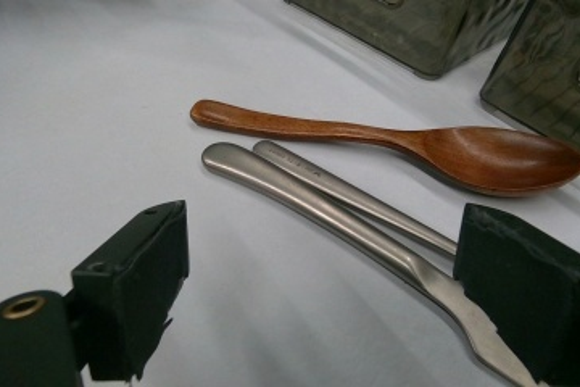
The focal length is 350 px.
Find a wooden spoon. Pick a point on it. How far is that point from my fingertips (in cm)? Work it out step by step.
Where the fingertips would meet: at (313, 220), depth: about 11.2 cm
Wooden spoon: at (498, 162), depth: about 15.3 cm
Forward = object depth - fingertip depth = 15.3 - 11.2 = 4.1 cm
Right of the fingertips: about 8.5 cm
Down from the fingertips: about -2.3 cm
Total distance = sqrt(forward^2 + right^2 + down^2) = sqrt(4.1^2 + 8.5^2 + (-2.3)^2) = 9.7 cm
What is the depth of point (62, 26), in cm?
25.2
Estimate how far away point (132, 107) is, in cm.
19.6
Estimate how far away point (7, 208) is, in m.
0.153
